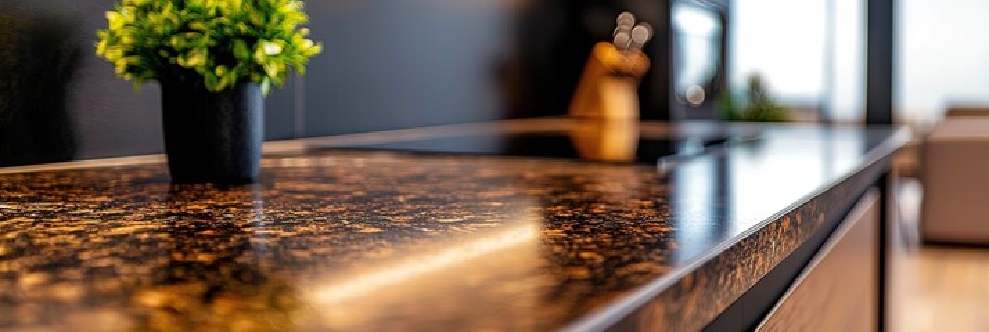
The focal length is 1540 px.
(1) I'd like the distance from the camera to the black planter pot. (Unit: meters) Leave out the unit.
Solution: 1.5
